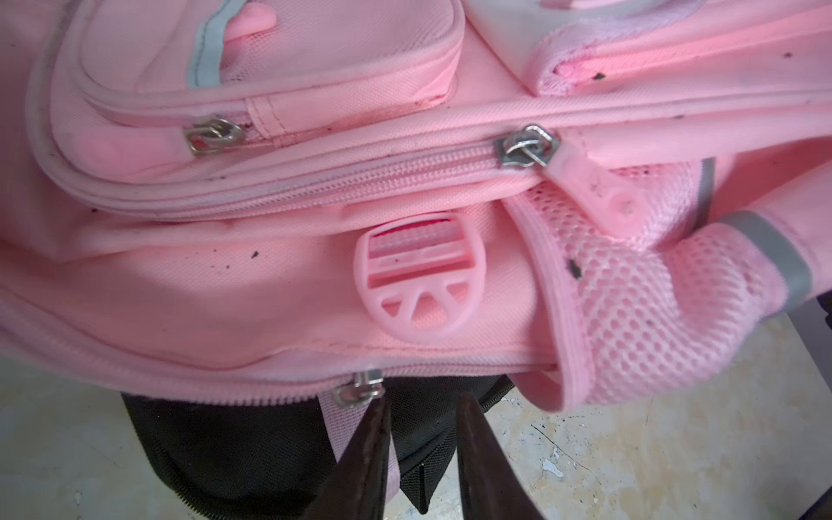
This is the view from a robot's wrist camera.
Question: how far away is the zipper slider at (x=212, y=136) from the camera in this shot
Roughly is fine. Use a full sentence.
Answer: Relative to the camera, the zipper slider at (x=212, y=136) sits at a depth of 9cm.

